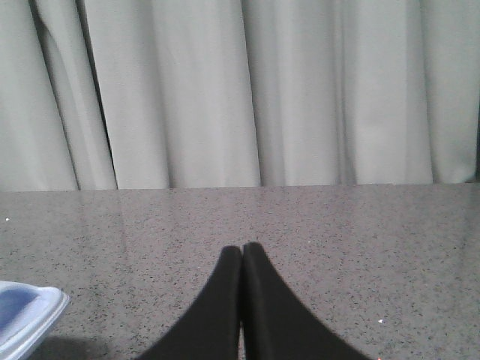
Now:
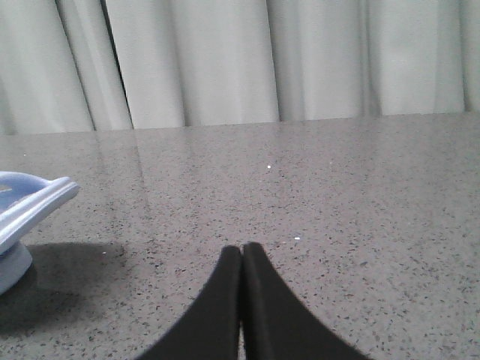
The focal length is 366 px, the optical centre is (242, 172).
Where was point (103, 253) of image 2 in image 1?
[87, 351]
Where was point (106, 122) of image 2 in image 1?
[90, 181]
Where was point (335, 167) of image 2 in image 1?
[313, 247]
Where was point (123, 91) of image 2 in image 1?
[108, 151]
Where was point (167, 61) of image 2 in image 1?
[154, 127]
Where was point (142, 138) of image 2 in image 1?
[127, 201]
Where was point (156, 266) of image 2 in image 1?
out of view
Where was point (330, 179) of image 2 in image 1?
[308, 262]
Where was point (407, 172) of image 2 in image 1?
[379, 257]
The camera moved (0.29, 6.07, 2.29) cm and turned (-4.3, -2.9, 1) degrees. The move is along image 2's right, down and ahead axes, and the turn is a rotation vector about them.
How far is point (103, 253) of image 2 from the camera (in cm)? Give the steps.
In image 1: (87, 351)
Lens distortion: small
Without the rotation = (87, 351) rotated by (4.3, 2.9, -1) degrees = (116, 317)
Shift in y = 317 − 253 = 64 px
Pixels from centre = 317 − 172 = 145 px
Depth = (focal length × move down − pixels from centre × move ahead) / shift = (366 × 6.07 − 145 × 2.29) / 64 = (2221.62 − 332.05) / 64 = 1889.57 / 64 = 29.5 cm
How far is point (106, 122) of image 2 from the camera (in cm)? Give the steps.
In image 1: (90, 181)
Lens distortion: small
Without the rotation = (90, 181) rotated by (4.3, 2.9, -1) degrees = (111, 156)
Shift in y = 156 − 122 = 34 px
Pixels from centre = 156 − 172 = -16 px
Depth = (focal length × move down − pixels from centre × move ahead) / shift = (366 × 6.07 − (-16) × 2.29) / 34 = (2221.62 − (-36.64)) / 34 = 2258.26 / 34 = 66.4 cm
